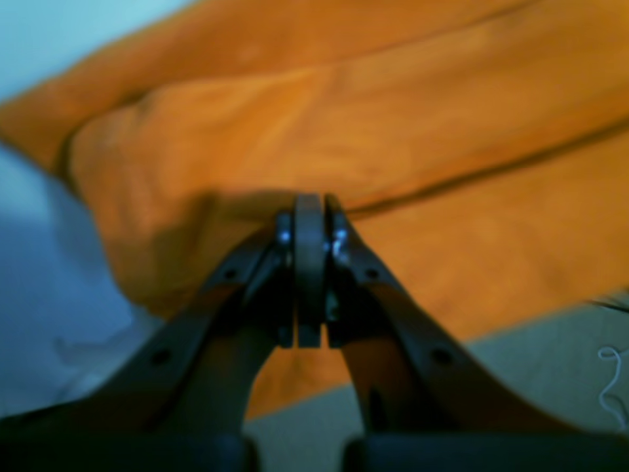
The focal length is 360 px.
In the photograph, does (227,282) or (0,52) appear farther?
(0,52)

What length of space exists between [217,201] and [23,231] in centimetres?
9.4

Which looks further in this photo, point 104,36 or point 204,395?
point 104,36

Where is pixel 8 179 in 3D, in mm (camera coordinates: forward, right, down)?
(149, -132, -24)

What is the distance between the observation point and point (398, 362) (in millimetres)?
66

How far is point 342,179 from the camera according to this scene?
0.15m

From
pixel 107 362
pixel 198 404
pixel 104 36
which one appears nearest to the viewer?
pixel 198 404

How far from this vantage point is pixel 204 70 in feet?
0.43

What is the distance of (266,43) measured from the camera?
129 millimetres

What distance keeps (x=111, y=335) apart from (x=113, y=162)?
0.09 m

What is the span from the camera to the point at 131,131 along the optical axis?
0.14 meters

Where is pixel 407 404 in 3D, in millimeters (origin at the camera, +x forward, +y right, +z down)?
(63, 16, 30)

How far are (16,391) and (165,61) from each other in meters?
0.21

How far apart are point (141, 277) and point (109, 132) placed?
0.213 ft

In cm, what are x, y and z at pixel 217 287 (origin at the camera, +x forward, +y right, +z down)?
(8.2, -2.2, 1.2)

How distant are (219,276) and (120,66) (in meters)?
0.10

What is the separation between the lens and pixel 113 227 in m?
0.15

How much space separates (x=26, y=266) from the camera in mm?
167

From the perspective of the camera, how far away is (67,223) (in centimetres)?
15.6

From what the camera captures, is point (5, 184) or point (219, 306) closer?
point (219, 306)

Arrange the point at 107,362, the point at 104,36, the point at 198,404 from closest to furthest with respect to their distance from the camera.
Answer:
the point at 198,404
the point at 104,36
the point at 107,362

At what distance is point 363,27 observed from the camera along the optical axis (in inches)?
5.09

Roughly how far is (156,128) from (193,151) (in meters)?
0.02
